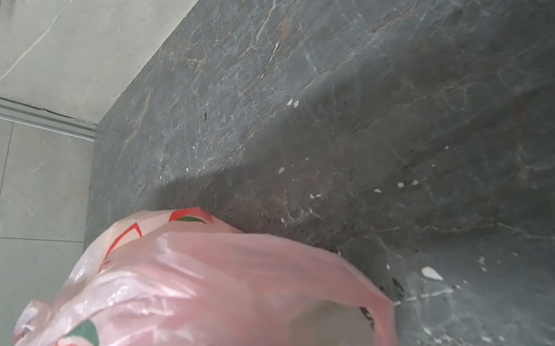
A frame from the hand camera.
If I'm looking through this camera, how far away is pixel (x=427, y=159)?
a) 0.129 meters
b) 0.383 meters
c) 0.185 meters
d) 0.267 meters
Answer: c
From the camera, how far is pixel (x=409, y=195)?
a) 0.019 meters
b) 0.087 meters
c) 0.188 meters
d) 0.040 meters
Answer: c
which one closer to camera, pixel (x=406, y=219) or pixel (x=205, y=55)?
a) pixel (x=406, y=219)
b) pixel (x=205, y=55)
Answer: a
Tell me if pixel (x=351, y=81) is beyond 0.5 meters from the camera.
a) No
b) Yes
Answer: a
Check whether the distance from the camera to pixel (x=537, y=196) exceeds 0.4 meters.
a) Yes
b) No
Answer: b
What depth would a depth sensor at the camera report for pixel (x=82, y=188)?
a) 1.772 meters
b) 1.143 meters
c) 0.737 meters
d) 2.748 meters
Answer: c
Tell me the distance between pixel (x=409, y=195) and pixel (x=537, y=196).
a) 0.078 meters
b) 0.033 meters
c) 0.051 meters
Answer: c
